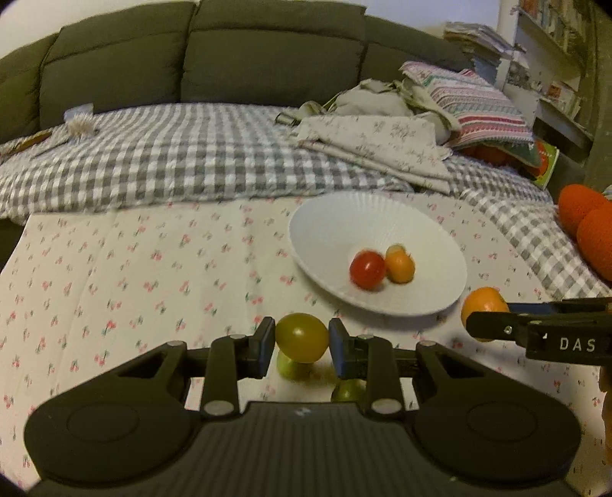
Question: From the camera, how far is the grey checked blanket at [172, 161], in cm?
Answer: 39.2 cm.

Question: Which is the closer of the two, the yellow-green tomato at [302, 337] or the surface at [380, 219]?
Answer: The yellow-green tomato at [302, 337].

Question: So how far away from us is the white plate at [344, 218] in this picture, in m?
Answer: 0.369 m.

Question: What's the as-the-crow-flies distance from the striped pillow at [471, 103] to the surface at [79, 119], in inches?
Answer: 36.8 in.

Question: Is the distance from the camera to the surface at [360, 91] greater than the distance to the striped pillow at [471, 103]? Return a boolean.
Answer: True

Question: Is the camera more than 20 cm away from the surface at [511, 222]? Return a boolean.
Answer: True

